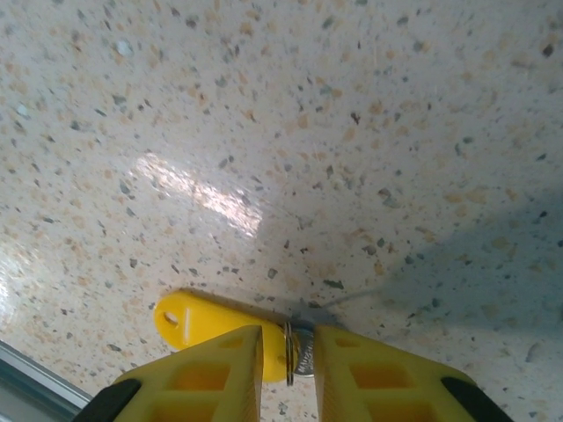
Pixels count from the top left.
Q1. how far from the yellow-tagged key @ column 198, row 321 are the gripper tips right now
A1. 1.2 in

